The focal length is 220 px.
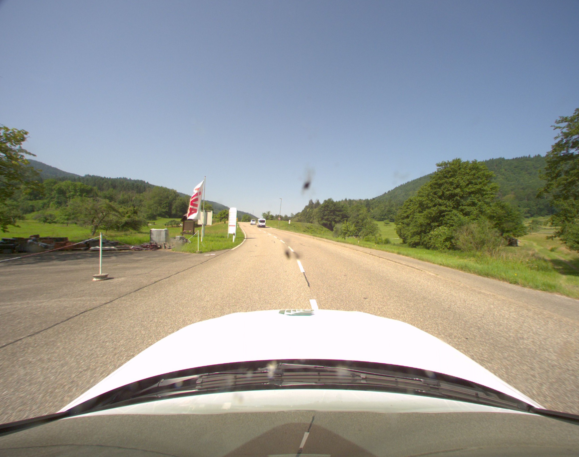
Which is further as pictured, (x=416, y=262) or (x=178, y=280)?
(x=416, y=262)

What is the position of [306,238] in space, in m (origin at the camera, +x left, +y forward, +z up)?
(-1.45, 24.78, -1.27)

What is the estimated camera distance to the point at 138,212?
6353cm

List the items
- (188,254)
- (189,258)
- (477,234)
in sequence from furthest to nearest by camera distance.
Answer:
(477,234) > (188,254) > (189,258)

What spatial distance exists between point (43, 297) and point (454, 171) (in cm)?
5685

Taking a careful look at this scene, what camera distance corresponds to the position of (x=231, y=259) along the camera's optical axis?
34.1 feet

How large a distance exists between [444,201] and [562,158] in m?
21.4

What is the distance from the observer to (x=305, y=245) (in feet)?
55.4

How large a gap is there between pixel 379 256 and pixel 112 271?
1086 centimetres

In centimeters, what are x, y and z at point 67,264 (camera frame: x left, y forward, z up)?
(884, 848, -146)

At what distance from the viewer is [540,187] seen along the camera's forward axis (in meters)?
24.7

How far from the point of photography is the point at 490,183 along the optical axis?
45.1m

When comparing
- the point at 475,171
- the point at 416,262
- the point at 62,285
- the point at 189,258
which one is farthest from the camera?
the point at 475,171

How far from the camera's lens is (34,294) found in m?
4.93

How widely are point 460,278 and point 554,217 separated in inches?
1125

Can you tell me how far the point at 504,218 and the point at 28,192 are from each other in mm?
80805

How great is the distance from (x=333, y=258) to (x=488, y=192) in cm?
4820

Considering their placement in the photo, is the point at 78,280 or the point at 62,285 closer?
the point at 62,285

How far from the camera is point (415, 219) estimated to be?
59.5 m

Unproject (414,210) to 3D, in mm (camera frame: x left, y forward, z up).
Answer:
(-29860, 53720, 4094)

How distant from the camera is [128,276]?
22.0ft

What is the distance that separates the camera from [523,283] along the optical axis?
18.4ft

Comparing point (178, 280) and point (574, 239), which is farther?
point (574, 239)
